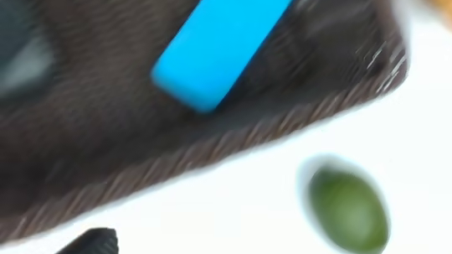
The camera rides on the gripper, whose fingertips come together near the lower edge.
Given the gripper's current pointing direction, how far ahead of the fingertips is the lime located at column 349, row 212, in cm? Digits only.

19.3

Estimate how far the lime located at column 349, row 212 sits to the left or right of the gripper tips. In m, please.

right: 0.050

